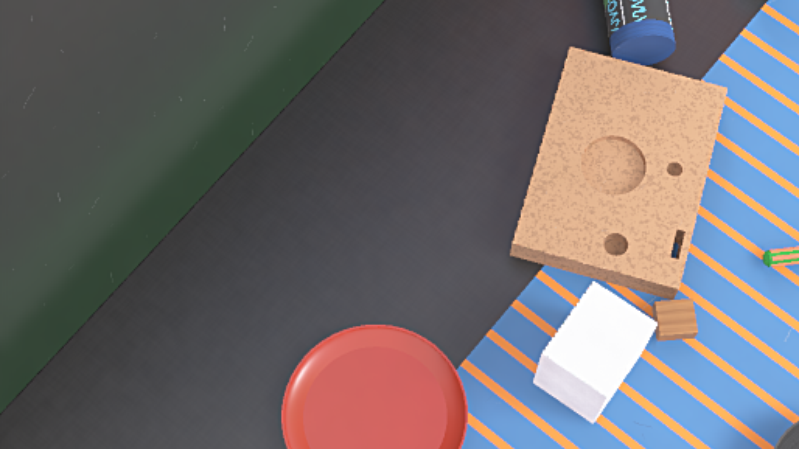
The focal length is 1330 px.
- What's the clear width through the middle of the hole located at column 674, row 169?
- 13 millimeters.
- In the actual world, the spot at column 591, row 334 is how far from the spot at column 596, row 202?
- 142 millimeters.
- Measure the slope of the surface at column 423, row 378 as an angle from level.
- 0 degrees.
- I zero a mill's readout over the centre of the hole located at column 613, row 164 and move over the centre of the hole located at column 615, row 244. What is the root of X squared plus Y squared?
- 70 millimeters.
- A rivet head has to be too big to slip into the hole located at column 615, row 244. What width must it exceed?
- 20 millimeters.
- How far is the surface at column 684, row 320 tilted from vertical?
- 90 degrees.
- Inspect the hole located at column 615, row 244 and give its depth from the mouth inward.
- 15 millimeters.
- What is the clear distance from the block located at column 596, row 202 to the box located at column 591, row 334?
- 34 millimeters.
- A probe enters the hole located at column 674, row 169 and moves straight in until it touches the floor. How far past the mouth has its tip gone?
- 11 millimeters.
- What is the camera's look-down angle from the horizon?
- 68 degrees.
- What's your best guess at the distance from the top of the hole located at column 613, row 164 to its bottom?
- 8 millimeters.
